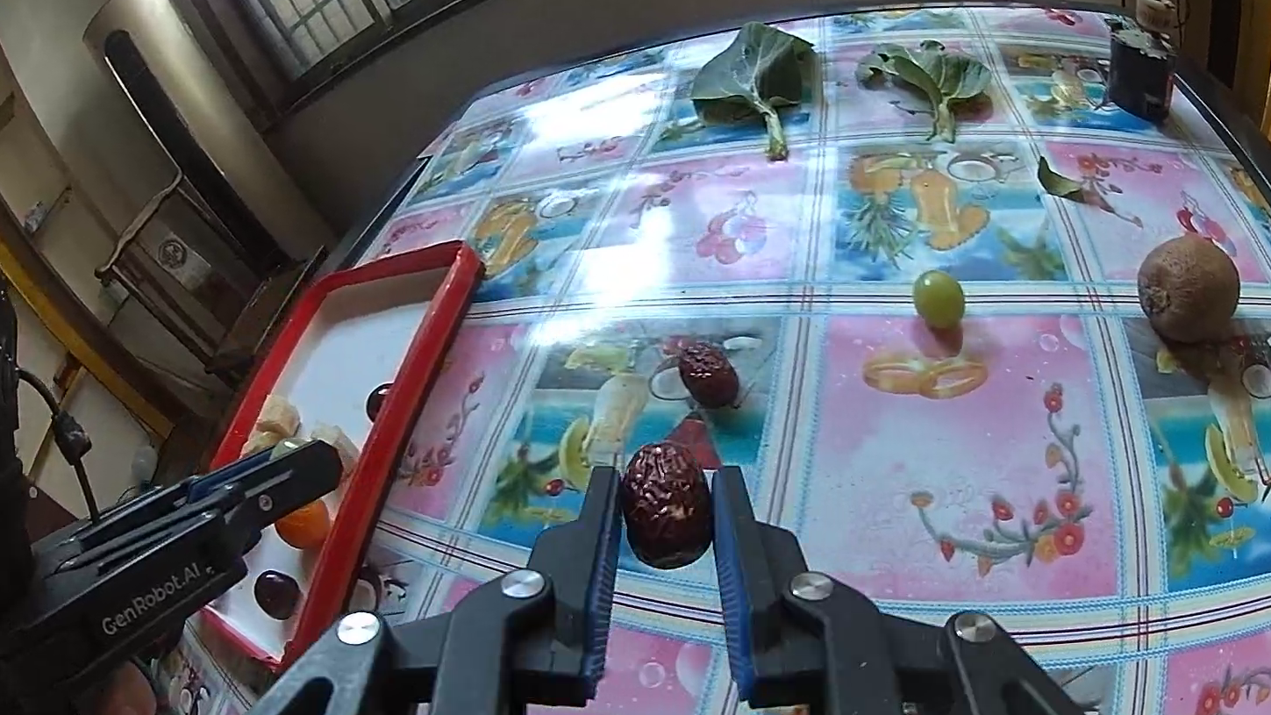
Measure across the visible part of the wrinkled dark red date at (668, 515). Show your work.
Real span ≈ 2.8 cm
Edges: (656, 443), (678, 567)
Span in the image = √((678 − 656)² + (567 − 443)²) = 126 px
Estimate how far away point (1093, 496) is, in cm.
14.5
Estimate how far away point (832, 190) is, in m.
0.297
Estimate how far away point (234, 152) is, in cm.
135.2
